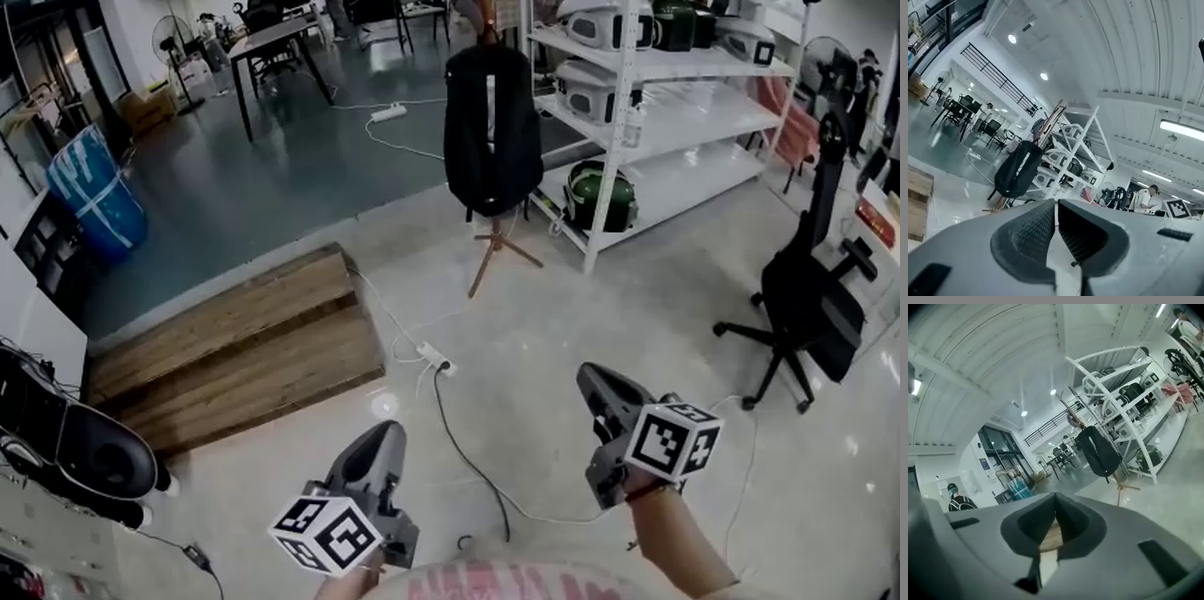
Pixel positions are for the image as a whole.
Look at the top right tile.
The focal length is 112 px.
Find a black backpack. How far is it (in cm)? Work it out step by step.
Position in the image: (1016, 169)
Endpoints: (1002, 194), (1036, 145)
Apparent span = sqrt((1036 - 1002)^2 + (194 - 145)^2) = 60 px
Physical span ≈ 57.3 cm
Depth = focal length * physical span / apparent span = 112 * 57.3 / 60 = 107.0 cm
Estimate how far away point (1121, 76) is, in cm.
166.2
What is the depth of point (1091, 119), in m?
1.430
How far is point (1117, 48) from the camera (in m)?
1.250
